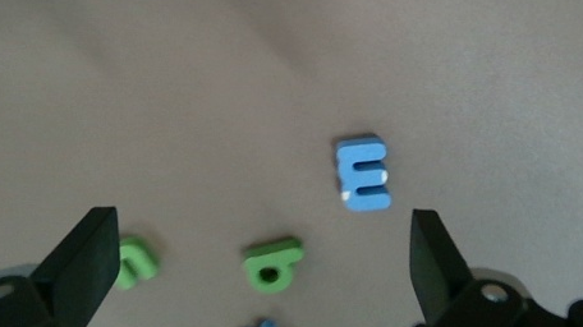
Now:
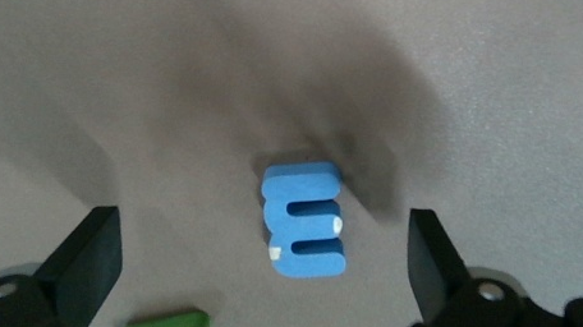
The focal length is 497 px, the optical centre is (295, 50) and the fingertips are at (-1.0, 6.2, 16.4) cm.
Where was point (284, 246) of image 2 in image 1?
[351, 191]
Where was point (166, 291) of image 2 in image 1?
[272, 225]
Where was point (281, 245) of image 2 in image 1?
[349, 190]
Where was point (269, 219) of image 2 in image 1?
[341, 174]
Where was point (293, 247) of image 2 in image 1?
[357, 191]
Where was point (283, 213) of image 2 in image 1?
[350, 170]
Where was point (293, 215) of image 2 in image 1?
[356, 170]
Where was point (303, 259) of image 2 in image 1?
[363, 199]
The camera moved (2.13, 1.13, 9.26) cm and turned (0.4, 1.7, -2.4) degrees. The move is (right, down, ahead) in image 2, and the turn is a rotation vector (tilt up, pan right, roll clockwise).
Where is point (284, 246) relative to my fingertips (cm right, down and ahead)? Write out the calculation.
In image 1: (351, 191)
Lens distortion: small
Corrected for the turn = (351, 191) rotated by (-0.4, -1.7, 2.4) degrees = (330, 196)
Disparity in y = 196 - 246 = -50 px
Pixels from centre = 196 - 50 = 146 px
Depth = (focal length * move down - pixels from centre * move ahead) / disparity = (497 * 1.13 - 146 * 9.26) / (-50) = (561.61 - 1351.96) / (-50) = -790.35 / (-50) = 15.8 cm
Right of the camera = (x - centre x) * depth / focal length = (284 - 295) * 15.8 / 497 = -0.3 cm
Down from the camera = (y - centre y) * depth / focal length = (246 - 50) * 15.8 / 497 = 6.2 cm
From the fingertips = (right, down, depth) - fingertips = (-0.3, 6.2, 15.8) - (-1.0, 6.2, 16.4) = (0.7, 0.0, -0.6) cm
Would closing now pinch that exact spot? yes
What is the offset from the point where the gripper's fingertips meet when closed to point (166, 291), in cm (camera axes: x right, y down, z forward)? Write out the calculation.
In image 1: (272, 225)
Lens distortion: small
Corrected for the turn = (272, 225) rotated by (-0.4, -1.7, 2.4) degrees = (250, 228)
Disparity in x = 250 - 166 = 84 px
Pixels from centre = 250 - 295 = -45 px
Depth = (focal length * move right - pixels from centre * move ahead) / disparity = (497 * 2.13 - (-45) * 9.26) / 84 = (1058.61 - (-416.7)) / 84 = 1475.31 / 84 = 17.6 cm
Right of the camera = (x - centre x) * depth / focal length = (166 - 295) * 17.6 / 497 = -4.6 cm
Down from the camera = (y - centre y) * depth / focal length = (291 - 50) * 17.6 / 497 = 8.5 cm
From the fingertips = (right, down, depth) - fingertips = (-4.6, 8.5, 17.6) - (-1.0, 6.2, 16.4) = (-3.6, 2.3, 1.2) cm
Would closing now pinch that exact spot? no
